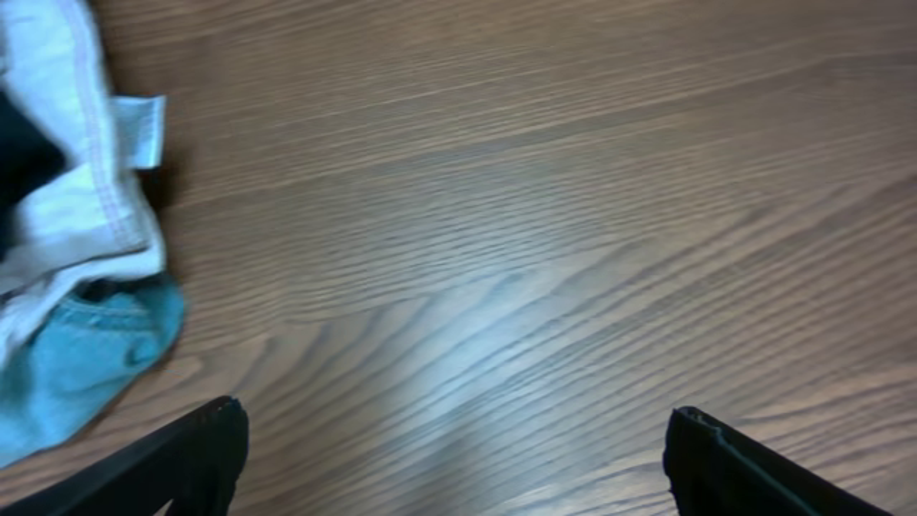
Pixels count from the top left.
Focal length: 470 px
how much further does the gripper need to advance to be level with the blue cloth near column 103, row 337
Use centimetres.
Approx. 9.4 centimeters.
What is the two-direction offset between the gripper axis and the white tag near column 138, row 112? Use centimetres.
In the gripper's own frame, pointing the fingers straight at the white tag near column 138, row 112 calls for a shift of 15.9 centimeters to the left and 3.7 centimeters up.
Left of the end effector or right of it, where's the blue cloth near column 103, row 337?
Should be left.
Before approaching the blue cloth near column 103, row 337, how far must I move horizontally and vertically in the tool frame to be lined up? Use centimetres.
The gripper should go 15.4 centimeters to the left and 4.7 centimeters down.
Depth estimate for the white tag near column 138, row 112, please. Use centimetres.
Approximately 22.9 centimeters.
